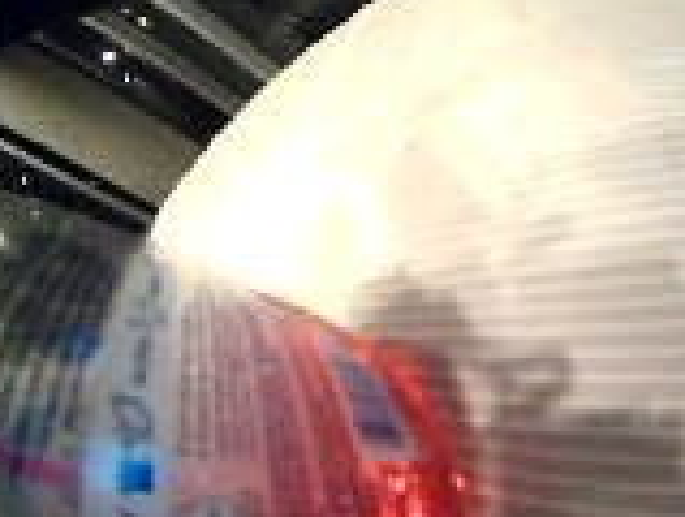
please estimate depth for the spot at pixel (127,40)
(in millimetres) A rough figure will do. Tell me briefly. Looks like 1521 mm.
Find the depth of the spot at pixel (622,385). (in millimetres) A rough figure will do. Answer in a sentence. It's about 65 mm away.
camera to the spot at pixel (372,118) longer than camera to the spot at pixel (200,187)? No
